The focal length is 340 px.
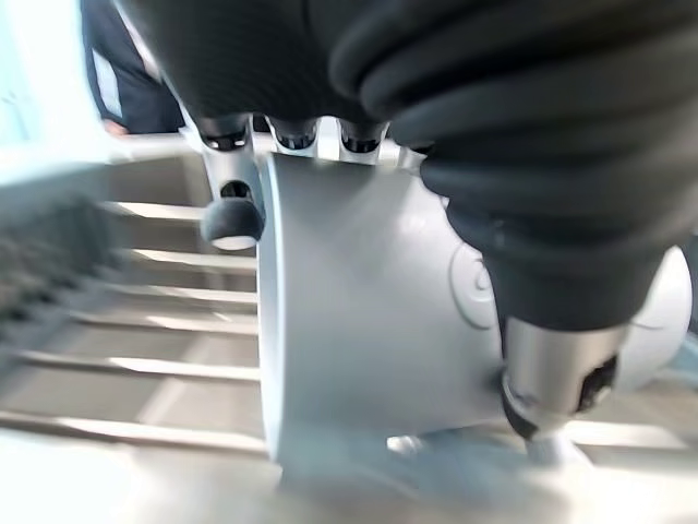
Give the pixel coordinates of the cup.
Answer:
[360,326]

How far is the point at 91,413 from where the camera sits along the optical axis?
0.12m

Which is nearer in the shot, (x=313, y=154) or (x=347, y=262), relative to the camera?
(x=347, y=262)

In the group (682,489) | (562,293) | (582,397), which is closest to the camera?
(562,293)

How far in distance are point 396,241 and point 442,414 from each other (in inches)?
2.18

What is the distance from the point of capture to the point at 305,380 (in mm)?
94

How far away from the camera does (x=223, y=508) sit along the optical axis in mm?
96

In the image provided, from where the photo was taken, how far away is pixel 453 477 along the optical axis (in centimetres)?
10.9

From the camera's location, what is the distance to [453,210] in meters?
0.06

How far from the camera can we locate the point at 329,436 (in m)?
0.10

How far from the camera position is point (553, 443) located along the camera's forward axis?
121mm

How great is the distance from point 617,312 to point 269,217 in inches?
5.10

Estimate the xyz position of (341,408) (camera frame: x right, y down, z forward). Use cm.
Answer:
(-0.4, 3.7, 9.8)

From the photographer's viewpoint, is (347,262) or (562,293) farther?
(347,262)

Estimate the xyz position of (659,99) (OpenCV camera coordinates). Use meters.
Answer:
(0.035, -0.021, 0.039)

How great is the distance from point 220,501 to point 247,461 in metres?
0.01

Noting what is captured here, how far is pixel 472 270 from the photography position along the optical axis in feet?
0.33

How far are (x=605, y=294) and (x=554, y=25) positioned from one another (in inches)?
1.54
